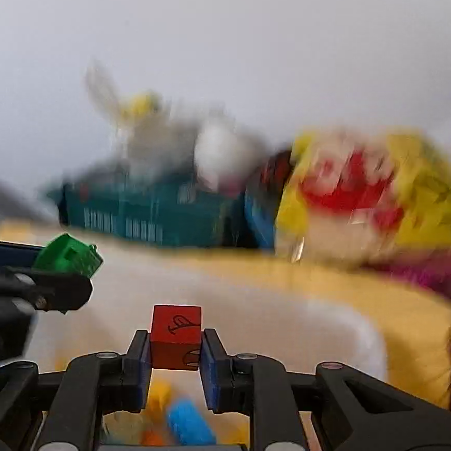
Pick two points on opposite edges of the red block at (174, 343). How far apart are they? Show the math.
Real span ~ 2.4 cm
Edge pixels: (174, 370), (176, 305)
Apparent span = sqrt((176 - 174)**2 + (370 - 305)**2) = 65 px
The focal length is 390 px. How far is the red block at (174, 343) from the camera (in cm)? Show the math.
Depth = focal length * real span / apparent span = 390 * 2.4 / 65 = 14.4 cm
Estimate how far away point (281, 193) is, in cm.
48.9
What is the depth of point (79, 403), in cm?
7.3
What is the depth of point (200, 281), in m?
0.26
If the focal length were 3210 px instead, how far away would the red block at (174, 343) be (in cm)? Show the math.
Depth = focal length * real span / apparent span = 3210 * 2.4 / 65 = 118.5 cm
